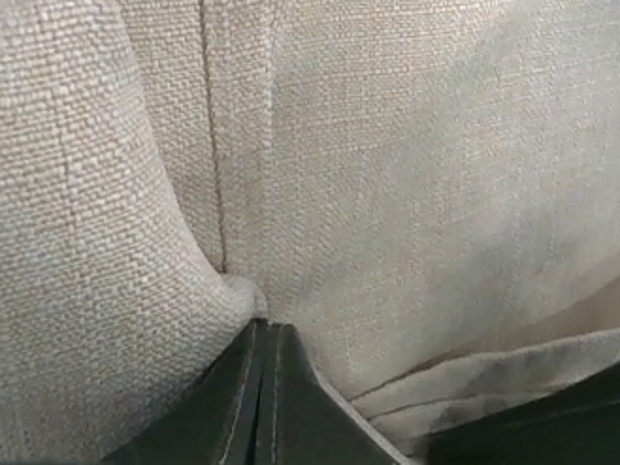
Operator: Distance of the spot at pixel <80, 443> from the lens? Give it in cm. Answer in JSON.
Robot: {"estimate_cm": 10.9}
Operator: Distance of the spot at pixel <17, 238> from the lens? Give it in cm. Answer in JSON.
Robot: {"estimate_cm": 8.9}
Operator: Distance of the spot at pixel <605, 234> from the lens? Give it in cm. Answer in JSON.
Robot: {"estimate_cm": 22.2}
